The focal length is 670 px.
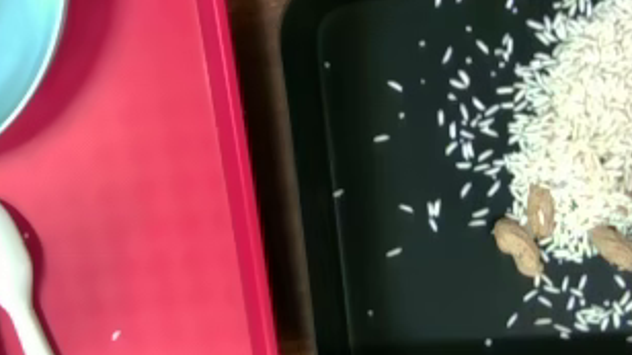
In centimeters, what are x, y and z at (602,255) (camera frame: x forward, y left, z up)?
(27.5, -11.3, -3.1)

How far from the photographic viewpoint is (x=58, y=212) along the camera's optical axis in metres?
0.30

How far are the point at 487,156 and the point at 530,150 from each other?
0.02m

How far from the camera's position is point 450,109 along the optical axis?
10.87 inches

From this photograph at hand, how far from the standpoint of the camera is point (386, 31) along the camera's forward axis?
0.27 m

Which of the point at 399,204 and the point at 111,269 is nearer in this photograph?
the point at 399,204

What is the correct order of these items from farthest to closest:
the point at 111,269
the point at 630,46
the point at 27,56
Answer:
1. the point at 111,269
2. the point at 27,56
3. the point at 630,46

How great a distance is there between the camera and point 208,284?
301mm

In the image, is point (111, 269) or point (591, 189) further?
point (111, 269)

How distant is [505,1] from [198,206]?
0.15 metres

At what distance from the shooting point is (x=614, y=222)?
27.5 cm

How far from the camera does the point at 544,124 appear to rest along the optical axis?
0.891 ft

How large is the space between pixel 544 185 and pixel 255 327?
0.14m

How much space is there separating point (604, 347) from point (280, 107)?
16.7 centimetres

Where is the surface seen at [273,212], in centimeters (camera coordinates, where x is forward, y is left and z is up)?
(29.3, 1.9, -1.5)

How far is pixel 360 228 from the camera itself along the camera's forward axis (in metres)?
0.29

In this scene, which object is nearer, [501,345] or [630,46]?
[630,46]

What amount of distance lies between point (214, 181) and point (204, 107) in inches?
1.29

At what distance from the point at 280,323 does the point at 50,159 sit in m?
0.13

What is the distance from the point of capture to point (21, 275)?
1.005ft

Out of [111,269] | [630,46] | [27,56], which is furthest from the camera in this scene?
[111,269]

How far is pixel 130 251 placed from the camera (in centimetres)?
30.3

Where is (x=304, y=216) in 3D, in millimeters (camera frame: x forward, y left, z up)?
(273, 5, -16)
